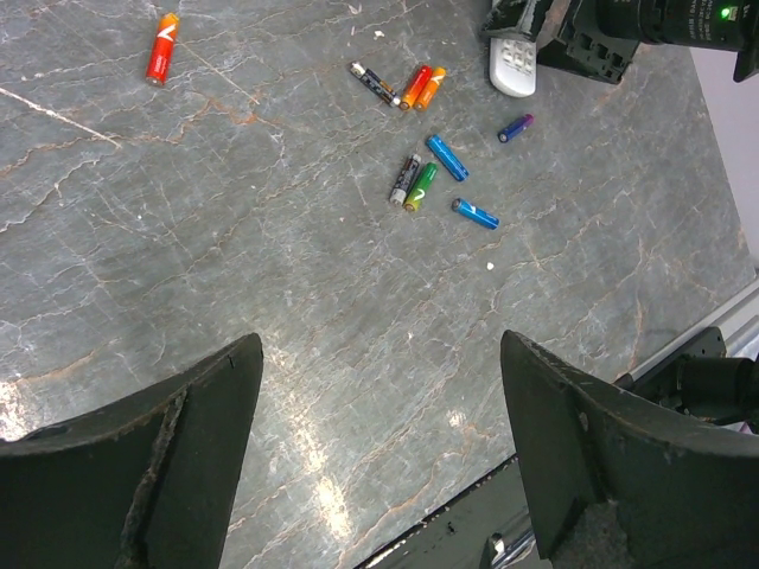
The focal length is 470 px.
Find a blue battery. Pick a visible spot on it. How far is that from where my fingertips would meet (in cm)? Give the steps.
Where the fingertips would meet: pixel (379, 346), depth ~ 14.9 cm
Blue battery: pixel (441, 151), depth ~ 36.5 cm
Forward = object depth - fingertip depth = 36.5 - 14.9 = 21.6 cm
Right of the fingertips ~ 4.5 cm
Down from the fingertips ~ -12.5 cm
Distance = sqrt(forward**2 + right**2 + down**2) = sqrt(21.6**2 + 4.5**2 + (-12.5)**2) = 25.4 cm
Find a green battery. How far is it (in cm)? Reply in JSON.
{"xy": [428, 174], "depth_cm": 35.3}
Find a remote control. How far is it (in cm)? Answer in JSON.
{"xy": [512, 58], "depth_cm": 39.7}
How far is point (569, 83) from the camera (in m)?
0.473
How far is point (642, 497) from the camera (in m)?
0.070
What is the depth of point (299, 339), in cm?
29.7
